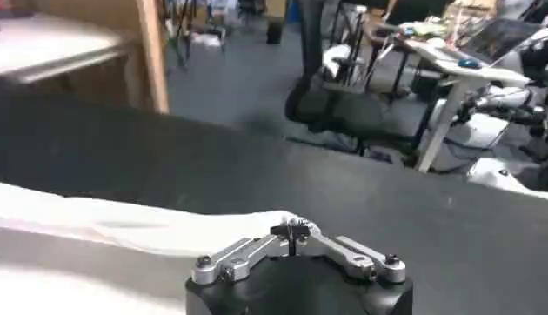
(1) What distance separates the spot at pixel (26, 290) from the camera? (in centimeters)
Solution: It's roughly 24.1 centimeters from the lens.
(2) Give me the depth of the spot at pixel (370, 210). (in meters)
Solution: About 0.387 meters from the camera.
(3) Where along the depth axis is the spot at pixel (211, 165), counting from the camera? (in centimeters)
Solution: It's roughly 43.0 centimeters from the lens.
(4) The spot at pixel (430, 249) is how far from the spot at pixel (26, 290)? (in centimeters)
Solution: They're about 41.5 centimeters apart.
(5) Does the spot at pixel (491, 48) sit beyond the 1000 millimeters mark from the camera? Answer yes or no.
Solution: yes
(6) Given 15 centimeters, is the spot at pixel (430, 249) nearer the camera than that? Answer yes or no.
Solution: no
